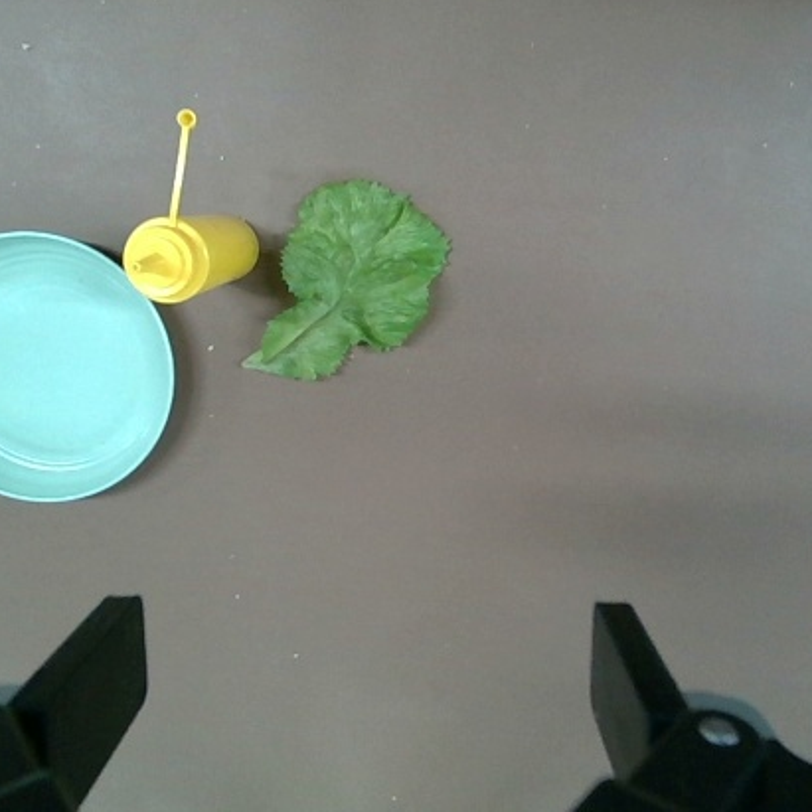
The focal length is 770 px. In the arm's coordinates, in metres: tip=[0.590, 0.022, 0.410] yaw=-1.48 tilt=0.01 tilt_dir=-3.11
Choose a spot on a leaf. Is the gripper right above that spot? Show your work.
Leaf: pixel (362, 259)
Where the gripper would land: (406, 352)
Offset right in the image ~ -0.030 m
Offset up in the image ~ 0.069 m
Image right, in the arm's axes = (cos(yaw), sin(yaw)) = (cos(-1.48), sin(-1.48)) = (0.091, -0.996)
Image up, in the arm's axes = (-sin(yaw), cos(yaw)) = (0.996, 0.091)
Move = offset right * image right + offset up * image up = -0.030 * (0.091, -0.996) + 0.069 * (0.996, 0.091) = (0.066, 0.036) m
Target = tip + move = (0.590, 0.022) + (0.066, 0.036) = (0.656, 0.058) m
Length of the move = sqrt(0.066**2 + 0.036**2) = 0.075 m
Lined up (within 0.02 m)? 0.075 >= 0.02, so no
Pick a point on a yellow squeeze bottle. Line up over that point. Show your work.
Yellow squeeze bottle: pixel (176, 257)
Where the gripper would land: (406, 352)
Offset right in the image ~ -0.120 m
Offset up in the image ~ 0.073 m
Image right, in the arm's axes = (cos(yaw), sin(yaw)) = (cos(-1.48), sin(-1.48)) = (0.091, -0.996)
Image up, in the arm's axes = (-sin(yaw), cos(yaw)) = (0.996, 0.091)
Move = offset right * image right + offset up * image up = -0.120 * (0.091, -0.996) + 0.073 * (0.996, 0.091) = (0.062, 0.126) m
Target = tip + move = (0.590, 0.022) + (0.062, 0.126) = (0.652, 0.148) m
Length of the move = sqrt(0.062**2 + 0.126**2) = 0.140 m
Lined up to begin with (within 0.02 m)? 0.140 >= 0.02, so no
